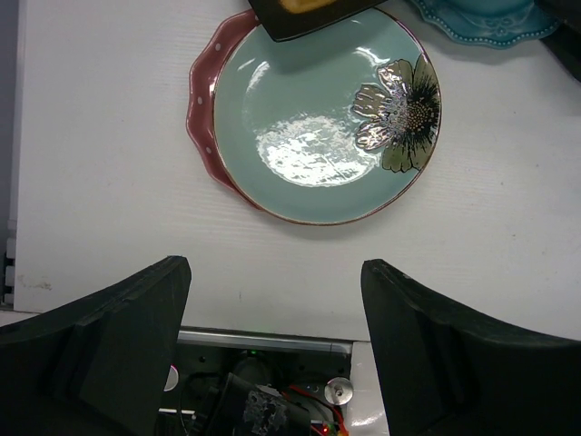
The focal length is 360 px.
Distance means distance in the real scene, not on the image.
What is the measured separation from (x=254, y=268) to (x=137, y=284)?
25.0 centimetres

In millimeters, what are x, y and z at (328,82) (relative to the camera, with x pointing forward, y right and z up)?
(315, 36, 127)

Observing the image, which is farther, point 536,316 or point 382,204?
point 536,316

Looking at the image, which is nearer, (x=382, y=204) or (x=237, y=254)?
(x=382, y=204)

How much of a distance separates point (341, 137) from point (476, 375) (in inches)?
10.85

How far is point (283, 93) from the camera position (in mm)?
317

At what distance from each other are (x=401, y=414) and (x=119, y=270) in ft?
1.062

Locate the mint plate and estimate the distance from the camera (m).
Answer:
[317, 126], 0.317 m

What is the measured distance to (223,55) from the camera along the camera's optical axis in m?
0.311

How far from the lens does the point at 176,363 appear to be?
14.09 inches

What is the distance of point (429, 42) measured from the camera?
0.335 meters

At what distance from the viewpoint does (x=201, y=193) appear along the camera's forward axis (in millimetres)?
347

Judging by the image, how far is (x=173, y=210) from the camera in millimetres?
348

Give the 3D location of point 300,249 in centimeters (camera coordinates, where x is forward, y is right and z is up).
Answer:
(35.2, 1.3, -2.5)

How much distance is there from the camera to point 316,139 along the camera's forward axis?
0.317m

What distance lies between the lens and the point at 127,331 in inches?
3.61

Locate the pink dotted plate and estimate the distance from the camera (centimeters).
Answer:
[204, 118], 31.7 centimeters

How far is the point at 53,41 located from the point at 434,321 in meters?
0.412

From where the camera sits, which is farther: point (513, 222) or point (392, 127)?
point (513, 222)
